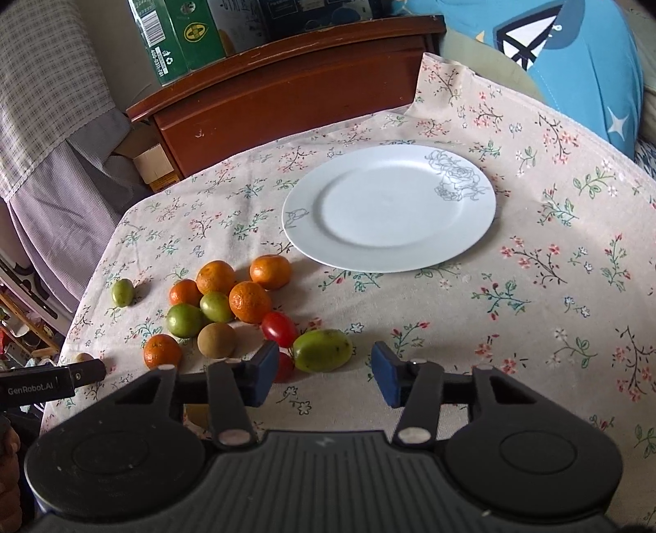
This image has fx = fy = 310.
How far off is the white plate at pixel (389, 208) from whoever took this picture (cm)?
About 27.9 centimeters

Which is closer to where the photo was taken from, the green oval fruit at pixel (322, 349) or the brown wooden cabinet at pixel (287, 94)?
The green oval fruit

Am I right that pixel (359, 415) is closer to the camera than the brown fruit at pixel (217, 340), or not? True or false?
True

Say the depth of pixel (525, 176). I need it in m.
About 0.260 meters

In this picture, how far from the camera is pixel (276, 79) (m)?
About 0.369 meters

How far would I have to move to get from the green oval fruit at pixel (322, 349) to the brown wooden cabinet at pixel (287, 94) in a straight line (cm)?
About 38.0 centimeters

